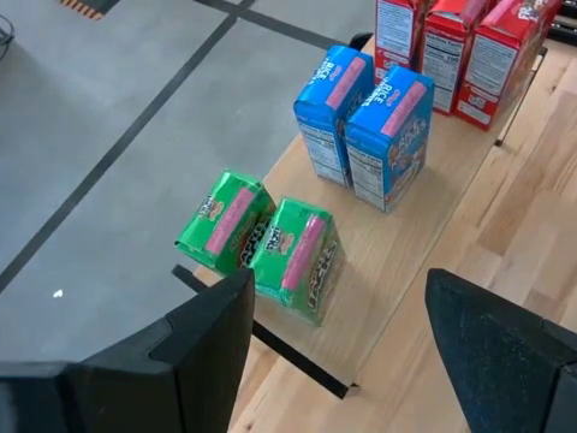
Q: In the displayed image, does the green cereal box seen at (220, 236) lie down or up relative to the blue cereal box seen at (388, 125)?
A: Down
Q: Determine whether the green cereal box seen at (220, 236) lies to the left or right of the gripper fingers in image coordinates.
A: Left
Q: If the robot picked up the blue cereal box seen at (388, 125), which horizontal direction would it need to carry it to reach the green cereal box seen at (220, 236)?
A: Left
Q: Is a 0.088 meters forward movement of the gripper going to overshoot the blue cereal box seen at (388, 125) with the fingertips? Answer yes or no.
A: No
